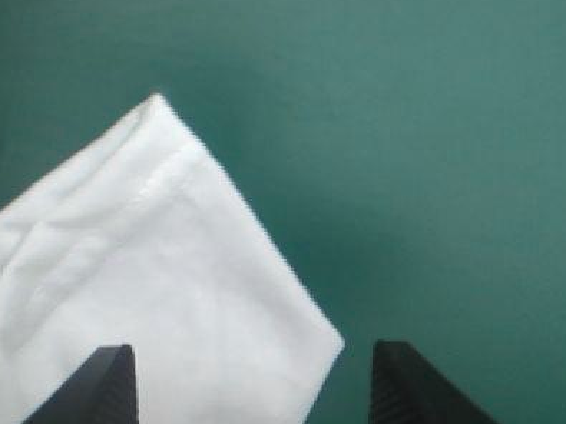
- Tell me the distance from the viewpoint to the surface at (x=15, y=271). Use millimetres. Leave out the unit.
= 153
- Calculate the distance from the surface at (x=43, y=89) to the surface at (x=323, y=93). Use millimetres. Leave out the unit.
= 62
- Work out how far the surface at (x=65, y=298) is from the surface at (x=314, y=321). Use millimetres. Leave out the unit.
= 58
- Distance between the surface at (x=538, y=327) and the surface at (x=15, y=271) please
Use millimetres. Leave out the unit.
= 123
